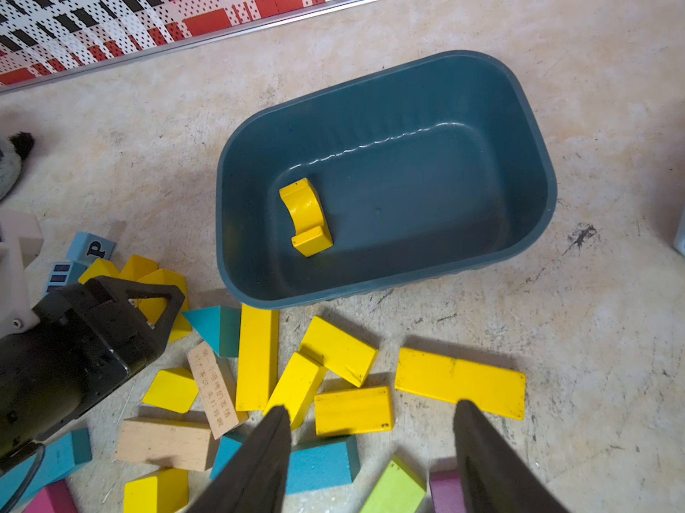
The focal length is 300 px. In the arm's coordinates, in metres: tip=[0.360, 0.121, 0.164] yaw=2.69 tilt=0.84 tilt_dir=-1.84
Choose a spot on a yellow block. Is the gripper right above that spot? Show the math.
Yellow block: at (437, 377)
Going straight down, the gripper lands at: (407, 400)
Error right in the picture ≈ 0.024 m
Error up in the picture ≈ 0.016 m
Picture right, in the arm's axes = (cos(yaw), sin(yaw)) = (cos(2.69), sin(2.69)) = (-0.900, 0.436)
Picture up, in the arm's axes = (-sin(yaw), cos(yaw)) = (-0.436, -0.900)
Move = error right × picture right + error up × picture up = 0.024 × (-0.900, 0.436) + 0.016 × (-0.436, -0.900) = (-0.029, -0.004) m
New position = tip + move = (0.360, 0.121) + (-0.029, -0.004) = (0.331, 0.117) m
Distance to move = √((-0.029)² + (-0.004)²) = 0.029 m
Lined up (within 0.02 m)? 0.029 ≥ 0.02, so no
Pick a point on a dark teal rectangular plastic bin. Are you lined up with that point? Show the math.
Dark teal rectangular plastic bin: at (417, 147)
Going straight down, the gripper lands at: (407, 400)
Error right in the picture ≈ 0.019 m
Error up in the picture ≈ 0.211 m
Picture right, in the arm's axes = (cos(yaw), sin(yaw)) = (cos(2.69), sin(2.69)) = (-0.900, 0.436)
Picture up, in the arm's axes = (-sin(yaw), cos(yaw)) = (-0.436, -0.900)
Move = error right × picture right + error up × picture up = 0.019 × (-0.900, 0.436) + 0.211 × (-0.436, -0.900) = (-0.109, -0.182) m
New position = tip + move = (0.360, 0.121) + (-0.109, -0.182) = (0.251, -0.061) m
Distance to move = √((-0.109)² + (-0.182)²) = 0.212 m
Lined up (within 0.02 m)? 0.212 ≥ 0.02, so no
